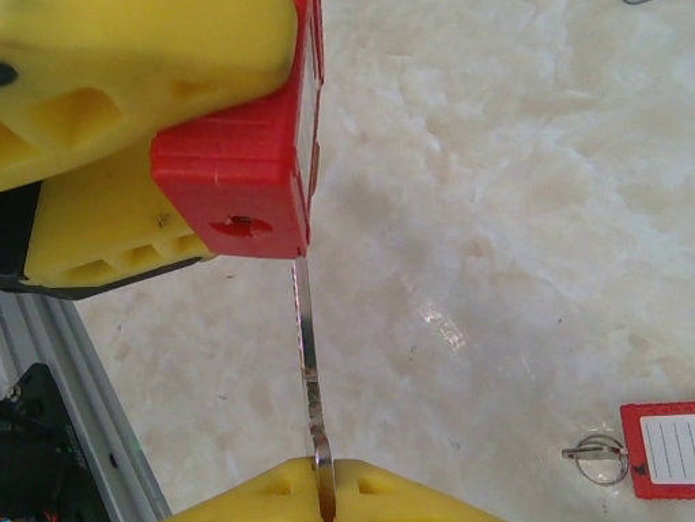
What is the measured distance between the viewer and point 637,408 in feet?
0.763

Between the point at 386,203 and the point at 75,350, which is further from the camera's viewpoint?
the point at 75,350

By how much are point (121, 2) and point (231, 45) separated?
0.014 m

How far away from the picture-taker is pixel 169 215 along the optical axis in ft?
0.351

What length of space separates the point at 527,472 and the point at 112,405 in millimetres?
313

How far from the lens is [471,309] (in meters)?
0.302

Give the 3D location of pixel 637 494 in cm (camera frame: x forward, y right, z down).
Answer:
(22.2, 12.0, 9.7)

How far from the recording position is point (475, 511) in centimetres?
7.2

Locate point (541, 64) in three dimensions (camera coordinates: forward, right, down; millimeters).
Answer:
(337, 118, -120)

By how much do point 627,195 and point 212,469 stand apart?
29.5cm

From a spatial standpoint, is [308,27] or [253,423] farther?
[253,423]

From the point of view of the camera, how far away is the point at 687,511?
0.750ft

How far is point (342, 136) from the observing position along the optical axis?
15.41 inches

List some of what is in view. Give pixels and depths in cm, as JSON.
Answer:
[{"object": "keyhole", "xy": [242, 224], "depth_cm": 9.4}, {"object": "key", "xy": [310, 363], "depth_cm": 8.9}]

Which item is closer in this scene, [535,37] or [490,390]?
[490,390]

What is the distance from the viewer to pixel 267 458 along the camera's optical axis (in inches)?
12.82

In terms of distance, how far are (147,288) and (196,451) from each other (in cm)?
14.6

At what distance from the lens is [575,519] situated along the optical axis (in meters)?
0.245
